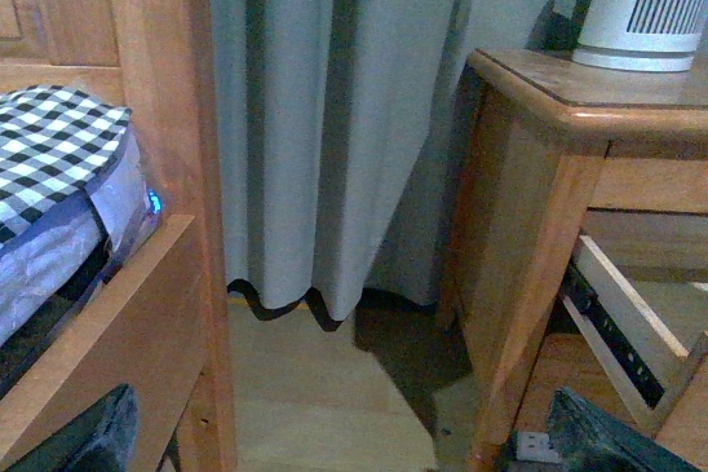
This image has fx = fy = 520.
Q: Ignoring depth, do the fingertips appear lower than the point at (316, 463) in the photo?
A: No
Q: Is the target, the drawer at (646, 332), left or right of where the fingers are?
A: Right
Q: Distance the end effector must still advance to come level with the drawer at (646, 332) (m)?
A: 0.232 meters
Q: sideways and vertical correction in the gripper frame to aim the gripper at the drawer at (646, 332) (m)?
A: Right: 0.248 meters, down: 0.138 meters
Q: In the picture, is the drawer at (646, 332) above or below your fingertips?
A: Above
